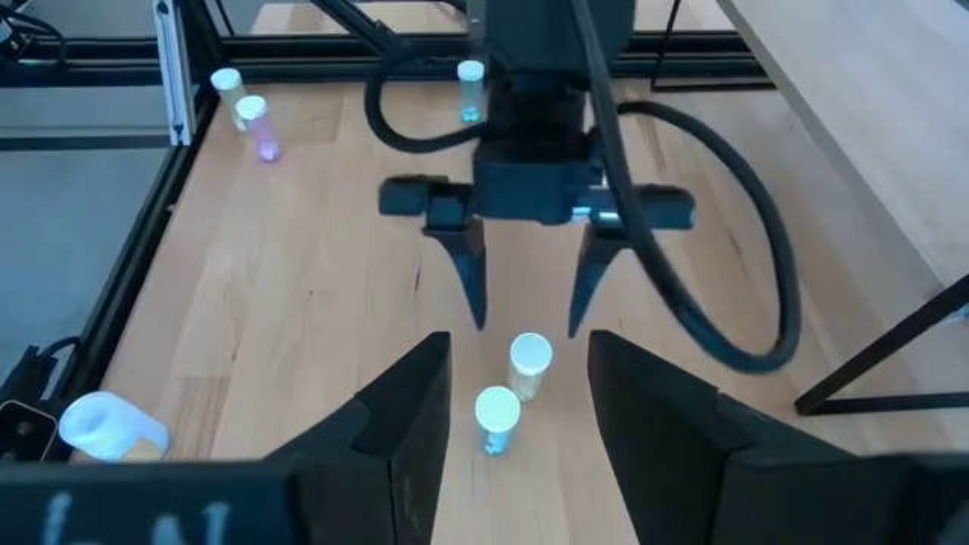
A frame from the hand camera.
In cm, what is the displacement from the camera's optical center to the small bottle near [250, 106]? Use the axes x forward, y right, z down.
(46.3, -22.3, -15.3)

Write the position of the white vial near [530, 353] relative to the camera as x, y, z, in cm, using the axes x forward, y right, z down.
(31.5, 3.0, 5.6)

